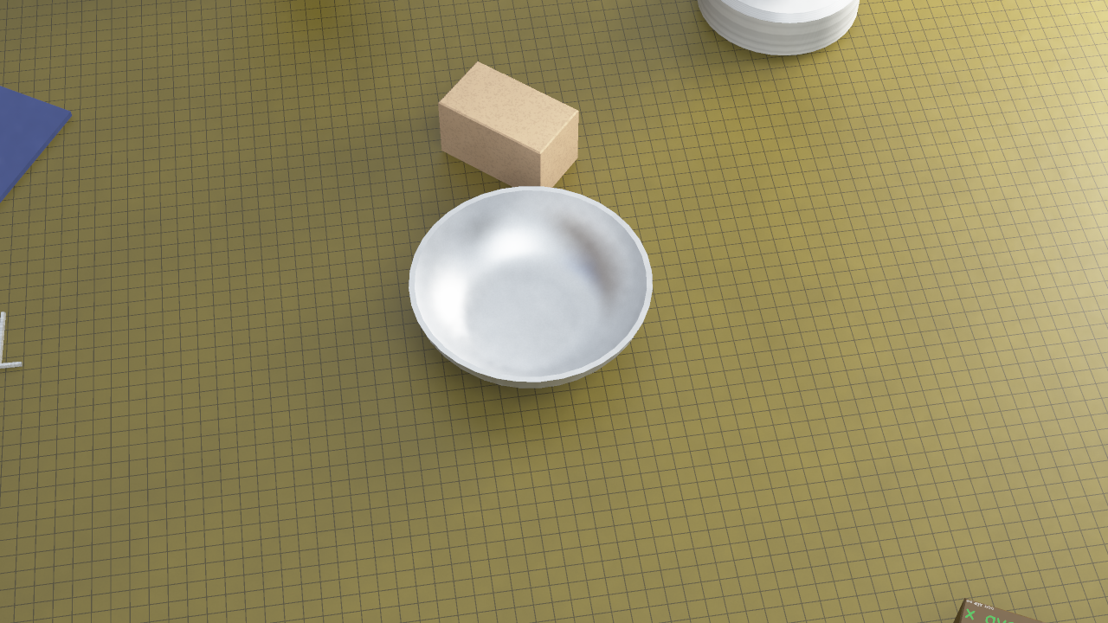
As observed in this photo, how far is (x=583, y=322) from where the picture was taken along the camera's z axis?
0.90 meters

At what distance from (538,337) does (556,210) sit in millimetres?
73

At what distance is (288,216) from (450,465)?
0.614 ft

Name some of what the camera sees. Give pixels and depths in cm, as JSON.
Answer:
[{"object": "bowl", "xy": [531, 285], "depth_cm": 91.0}]

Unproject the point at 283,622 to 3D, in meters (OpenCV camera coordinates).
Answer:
(-0.128, 0.148, 0.799)

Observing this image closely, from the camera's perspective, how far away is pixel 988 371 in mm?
884

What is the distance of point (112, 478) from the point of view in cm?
84.4

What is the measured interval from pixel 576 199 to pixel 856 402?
18.3 centimetres

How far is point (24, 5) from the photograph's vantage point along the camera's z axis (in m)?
1.04

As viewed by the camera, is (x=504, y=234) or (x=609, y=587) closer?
(x=609, y=587)

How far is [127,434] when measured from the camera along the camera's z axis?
85.9 cm

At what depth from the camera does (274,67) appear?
100.8 centimetres

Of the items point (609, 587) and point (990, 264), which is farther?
point (990, 264)

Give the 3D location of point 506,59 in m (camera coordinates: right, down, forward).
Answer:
(-0.028, -0.152, 1.013)

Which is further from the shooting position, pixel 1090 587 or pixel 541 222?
pixel 541 222

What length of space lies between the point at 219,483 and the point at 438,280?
0.513 ft

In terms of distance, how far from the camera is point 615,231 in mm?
900

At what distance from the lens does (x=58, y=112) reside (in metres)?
0.98
